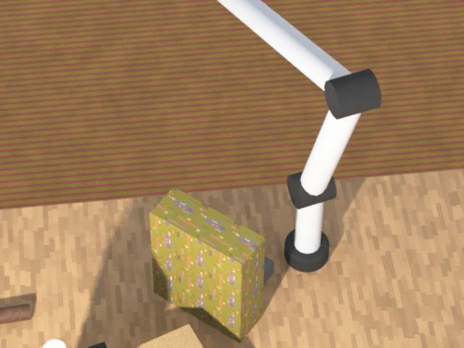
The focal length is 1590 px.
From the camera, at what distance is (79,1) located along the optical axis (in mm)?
4074

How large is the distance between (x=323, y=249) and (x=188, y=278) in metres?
0.241

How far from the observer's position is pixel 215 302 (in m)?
2.396

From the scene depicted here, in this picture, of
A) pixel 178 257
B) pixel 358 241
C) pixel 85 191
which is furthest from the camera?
pixel 85 191

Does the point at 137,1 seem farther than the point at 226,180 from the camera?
Yes

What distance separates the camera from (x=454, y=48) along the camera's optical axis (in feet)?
13.075

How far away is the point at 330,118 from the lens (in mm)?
2143

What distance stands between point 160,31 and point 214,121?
0.327 meters

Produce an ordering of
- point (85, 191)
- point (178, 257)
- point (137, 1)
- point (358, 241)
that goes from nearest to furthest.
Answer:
1. point (178, 257)
2. point (358, 241)
3. point (85, 191)
4. point (137, 1)

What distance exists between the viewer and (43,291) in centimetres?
249.6

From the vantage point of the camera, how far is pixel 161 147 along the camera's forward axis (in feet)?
12.396

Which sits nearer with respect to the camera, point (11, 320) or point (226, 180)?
point (11, 320)

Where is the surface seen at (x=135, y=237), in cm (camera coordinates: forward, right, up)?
(256.2, -15.5, -10.2)

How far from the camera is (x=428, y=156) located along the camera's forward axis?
3.769 meters

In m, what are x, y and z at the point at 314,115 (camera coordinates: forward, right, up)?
(3.844, 0.199, 0.141)

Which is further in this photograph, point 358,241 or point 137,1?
point 137,1

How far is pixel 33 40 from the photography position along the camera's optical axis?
3.990 metres

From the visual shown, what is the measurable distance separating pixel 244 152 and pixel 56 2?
688mm

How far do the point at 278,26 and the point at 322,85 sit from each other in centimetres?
16.6

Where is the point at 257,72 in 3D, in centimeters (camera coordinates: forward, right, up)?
(392.8, 6.4, 25.0)

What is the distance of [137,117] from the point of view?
3.835 metres

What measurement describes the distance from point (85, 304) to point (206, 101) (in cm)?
145.1

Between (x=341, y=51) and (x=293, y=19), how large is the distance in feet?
0.521
